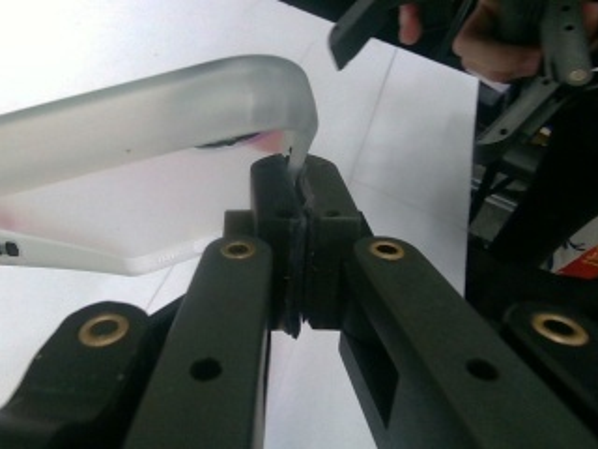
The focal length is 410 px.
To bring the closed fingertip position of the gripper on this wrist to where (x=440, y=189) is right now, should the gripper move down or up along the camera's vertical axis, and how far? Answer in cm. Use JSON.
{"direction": "up", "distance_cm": 2.7}

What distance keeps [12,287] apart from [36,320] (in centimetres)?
2.7

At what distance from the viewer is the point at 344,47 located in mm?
238

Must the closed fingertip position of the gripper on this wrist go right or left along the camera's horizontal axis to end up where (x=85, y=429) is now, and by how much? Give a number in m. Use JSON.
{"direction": "left", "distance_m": 0.019}

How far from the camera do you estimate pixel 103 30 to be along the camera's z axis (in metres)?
0.383

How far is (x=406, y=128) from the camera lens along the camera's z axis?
421mm

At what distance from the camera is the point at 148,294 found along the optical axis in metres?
0.246

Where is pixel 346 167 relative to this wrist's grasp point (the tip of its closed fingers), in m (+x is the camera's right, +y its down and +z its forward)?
(0.047, -0.046, 0.255)

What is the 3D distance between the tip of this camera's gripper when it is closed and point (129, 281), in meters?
0.178

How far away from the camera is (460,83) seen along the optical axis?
1.657 ft

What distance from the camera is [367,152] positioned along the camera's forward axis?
382mm

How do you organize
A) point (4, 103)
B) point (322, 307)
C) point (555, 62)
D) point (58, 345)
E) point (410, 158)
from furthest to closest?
point (410, 158)
point (4, 103)
point (555, 62)
point (322, 307)
point (58, 345)

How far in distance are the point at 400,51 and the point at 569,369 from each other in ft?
1.694

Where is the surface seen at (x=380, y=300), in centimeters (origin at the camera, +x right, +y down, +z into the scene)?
(1.3, 1.3, 7.0)

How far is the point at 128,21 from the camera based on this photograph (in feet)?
1.315

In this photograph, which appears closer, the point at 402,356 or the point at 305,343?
the point at 402,356

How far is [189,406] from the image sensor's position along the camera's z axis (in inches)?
1.87

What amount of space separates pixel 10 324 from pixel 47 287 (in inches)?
1.10

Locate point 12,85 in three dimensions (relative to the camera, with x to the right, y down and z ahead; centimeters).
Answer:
(-23.6, -11.5, 31.2)

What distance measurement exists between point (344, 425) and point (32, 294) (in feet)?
0.651

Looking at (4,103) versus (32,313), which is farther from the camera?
(4,103)

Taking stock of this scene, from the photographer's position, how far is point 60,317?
223 mm

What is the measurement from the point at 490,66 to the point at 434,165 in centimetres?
14.3

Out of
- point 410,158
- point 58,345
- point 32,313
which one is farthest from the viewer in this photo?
point 410,158

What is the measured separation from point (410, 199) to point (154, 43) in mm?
288

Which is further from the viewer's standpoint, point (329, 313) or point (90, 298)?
point (90, 298)

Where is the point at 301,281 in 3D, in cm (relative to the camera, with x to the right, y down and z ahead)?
(0.0, 1.3, 9.3)
